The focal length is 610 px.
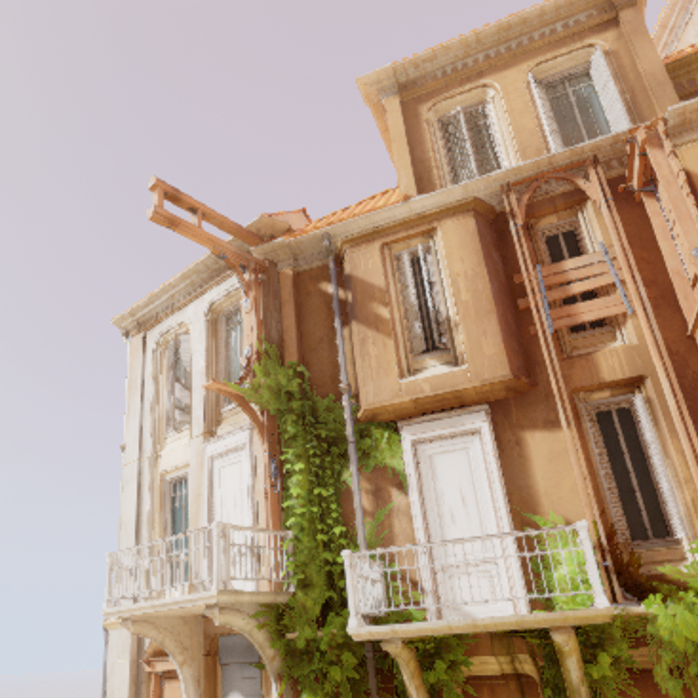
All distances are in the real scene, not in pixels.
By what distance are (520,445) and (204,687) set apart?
7828mm

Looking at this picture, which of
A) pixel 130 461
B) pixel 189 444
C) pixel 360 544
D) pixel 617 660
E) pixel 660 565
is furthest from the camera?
pixel 130 461

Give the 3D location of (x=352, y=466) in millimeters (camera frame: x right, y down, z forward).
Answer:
(15, 2291, 11685)

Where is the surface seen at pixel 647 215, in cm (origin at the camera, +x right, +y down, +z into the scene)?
(548, -245, 1211)

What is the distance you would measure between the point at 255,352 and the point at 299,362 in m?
0.96

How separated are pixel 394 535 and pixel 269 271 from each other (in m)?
6.60

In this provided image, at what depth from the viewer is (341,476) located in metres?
11.9

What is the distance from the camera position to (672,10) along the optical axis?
17.9 metres

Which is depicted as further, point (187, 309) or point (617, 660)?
point (187, 309)

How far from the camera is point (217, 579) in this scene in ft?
31.7

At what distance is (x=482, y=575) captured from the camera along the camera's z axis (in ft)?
34.0

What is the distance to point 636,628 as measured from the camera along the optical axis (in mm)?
9146

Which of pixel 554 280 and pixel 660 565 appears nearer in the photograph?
pixel 660 565

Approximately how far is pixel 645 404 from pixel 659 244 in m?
2.93

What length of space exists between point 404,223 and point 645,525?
7.17 m

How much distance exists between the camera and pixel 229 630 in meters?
11.8

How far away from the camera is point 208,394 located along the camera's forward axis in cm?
1453

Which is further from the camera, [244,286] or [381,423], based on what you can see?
[244,286]

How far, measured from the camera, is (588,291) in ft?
40.6

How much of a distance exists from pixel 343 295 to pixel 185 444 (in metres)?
5.38

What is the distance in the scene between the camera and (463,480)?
11092 mm

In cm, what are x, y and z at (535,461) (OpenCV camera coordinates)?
(319, 199, 1095)

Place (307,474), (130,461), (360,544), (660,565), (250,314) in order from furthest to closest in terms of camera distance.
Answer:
(130,461) > (250,314) > (307,474) > (360,544) > (660,565)
